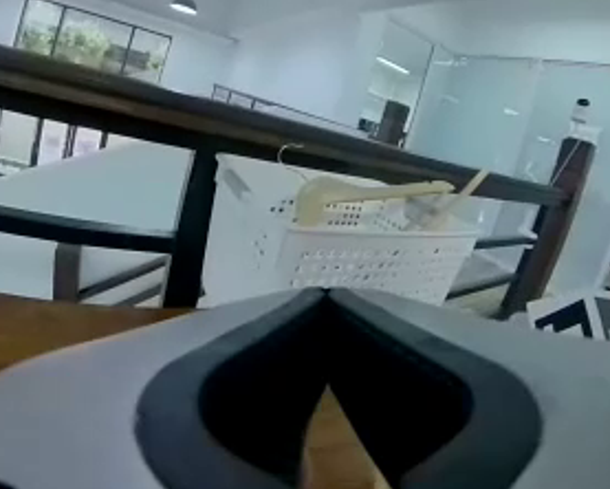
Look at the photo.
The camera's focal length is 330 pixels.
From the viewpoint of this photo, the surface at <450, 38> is 3.37 metres away.
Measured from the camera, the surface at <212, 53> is 5.55 metres away.
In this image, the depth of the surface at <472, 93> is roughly 3.50 metres.
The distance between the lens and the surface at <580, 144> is 1.23 metres.
